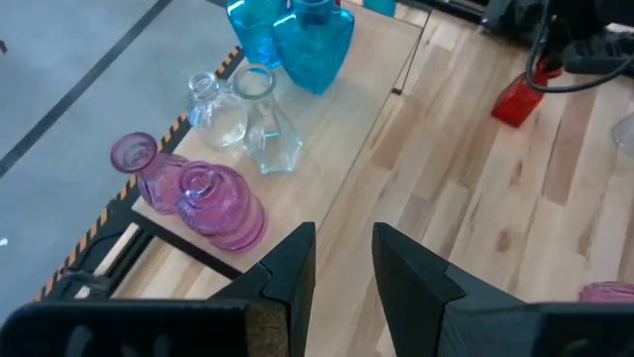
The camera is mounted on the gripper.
A grasp on the ribbed pink vase near (221, 211) requires a jaw opening of about 57 millimetres.
For the knobbly pink vase near (137, 159) versus the large teal-blue vase near (313, 29), closer to the camera is the knobbly pink vase.
